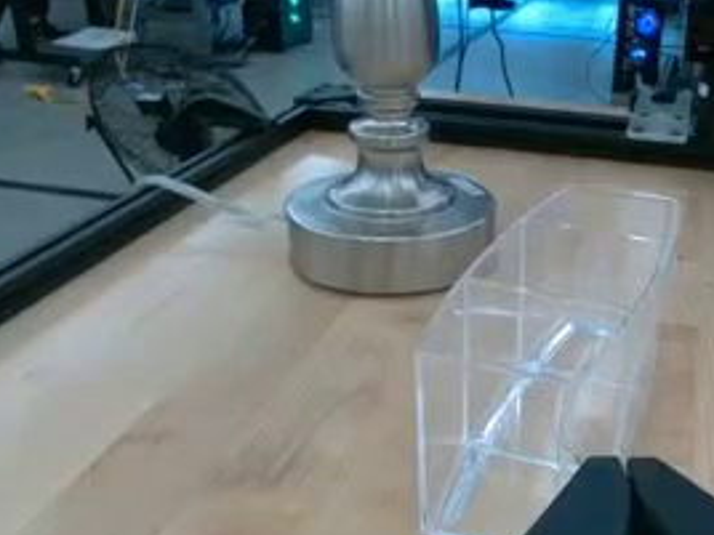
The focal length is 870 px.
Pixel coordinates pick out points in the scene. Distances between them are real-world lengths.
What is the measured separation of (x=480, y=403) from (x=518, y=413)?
0.062 ft

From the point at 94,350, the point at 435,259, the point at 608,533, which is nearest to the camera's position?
the point at 608,533

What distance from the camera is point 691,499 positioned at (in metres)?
0.083

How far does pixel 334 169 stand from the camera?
69.8 cm

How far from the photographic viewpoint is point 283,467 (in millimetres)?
355

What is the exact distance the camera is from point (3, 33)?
481.6 centimetres

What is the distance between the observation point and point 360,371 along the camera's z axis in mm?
419

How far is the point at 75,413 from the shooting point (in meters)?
0.399

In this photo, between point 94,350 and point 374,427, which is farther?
point 94,350

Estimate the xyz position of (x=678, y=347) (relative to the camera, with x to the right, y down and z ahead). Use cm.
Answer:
(16.5, 4.1, 42.4)

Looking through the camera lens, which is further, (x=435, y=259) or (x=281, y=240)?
(x=281, y=240)

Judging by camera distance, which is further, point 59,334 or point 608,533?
point 59,334

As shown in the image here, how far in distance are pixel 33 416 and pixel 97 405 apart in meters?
0.025

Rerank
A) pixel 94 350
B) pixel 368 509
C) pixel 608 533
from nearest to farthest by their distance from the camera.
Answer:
pixel 608 533
pixel 368 509
pixel 94 350

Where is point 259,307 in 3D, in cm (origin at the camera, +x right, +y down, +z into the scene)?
(-5.0, 2.2, 48.6)

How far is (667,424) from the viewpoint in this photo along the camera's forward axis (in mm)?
363

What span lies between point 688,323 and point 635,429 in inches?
4.45

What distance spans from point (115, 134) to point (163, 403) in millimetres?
2672

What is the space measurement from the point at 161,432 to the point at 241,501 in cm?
6.2

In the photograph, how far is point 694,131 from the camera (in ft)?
2.286

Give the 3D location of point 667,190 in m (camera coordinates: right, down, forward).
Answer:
(0.239, -0.061, 0.643)

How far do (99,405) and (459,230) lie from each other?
0.211 m

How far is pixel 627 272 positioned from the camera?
0.506 metres
